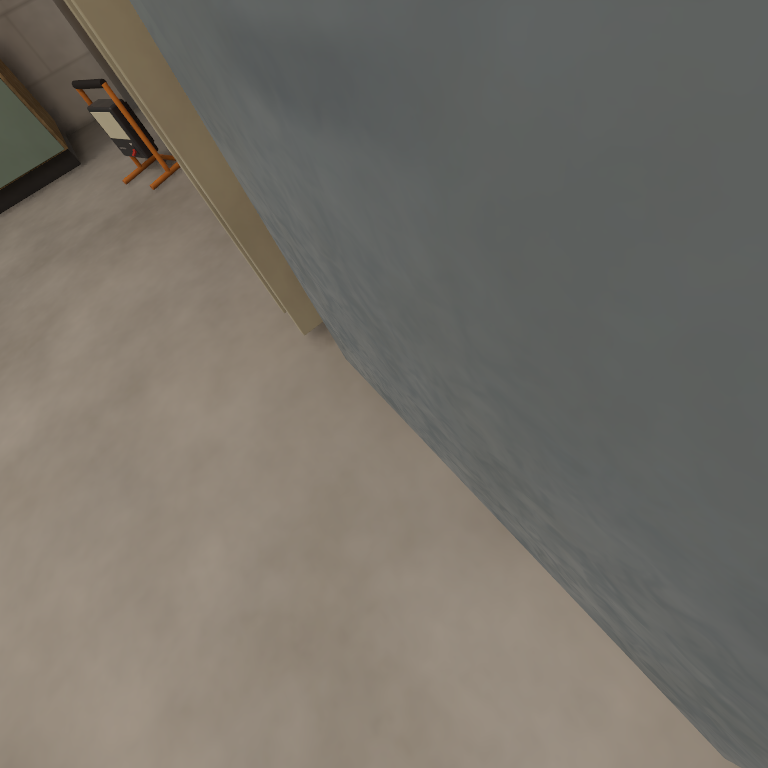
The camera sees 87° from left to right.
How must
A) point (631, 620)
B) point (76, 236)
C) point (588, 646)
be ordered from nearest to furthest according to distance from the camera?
point (631, 620)
point (588, 646)
point (76, 236)

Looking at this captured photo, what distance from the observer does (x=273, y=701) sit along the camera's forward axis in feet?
1.678

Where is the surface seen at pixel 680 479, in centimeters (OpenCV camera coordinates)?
(9.4, 3.0, 12.8)

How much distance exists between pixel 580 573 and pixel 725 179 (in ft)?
1.062

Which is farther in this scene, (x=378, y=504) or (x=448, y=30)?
(x=378, y=504)

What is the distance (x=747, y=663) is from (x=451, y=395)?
19.2 centimetres

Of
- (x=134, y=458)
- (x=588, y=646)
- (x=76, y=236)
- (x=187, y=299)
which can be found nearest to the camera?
(x=588, y=646)

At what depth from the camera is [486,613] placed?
499 mm

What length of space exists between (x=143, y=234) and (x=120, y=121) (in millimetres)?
394

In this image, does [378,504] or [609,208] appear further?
[378,504]

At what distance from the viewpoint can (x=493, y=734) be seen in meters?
0.439

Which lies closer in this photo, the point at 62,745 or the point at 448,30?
the point at 448,30

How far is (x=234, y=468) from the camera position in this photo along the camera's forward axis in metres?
0.717

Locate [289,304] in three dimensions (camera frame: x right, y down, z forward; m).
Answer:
(-0.169, -0.143, 0.723)

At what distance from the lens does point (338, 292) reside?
1.200 ft

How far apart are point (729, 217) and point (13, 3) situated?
292.3 centimetres

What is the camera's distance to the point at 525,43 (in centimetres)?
7.7

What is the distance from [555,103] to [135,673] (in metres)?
0.786

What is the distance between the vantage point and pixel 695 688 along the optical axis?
26.4 cm

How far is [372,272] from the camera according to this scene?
246 millimetres

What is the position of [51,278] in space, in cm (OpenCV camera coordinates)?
(-107.6, -34.2, 130.5)

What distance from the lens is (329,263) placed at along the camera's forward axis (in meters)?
0.321

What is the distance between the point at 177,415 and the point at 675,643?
840 millimetres
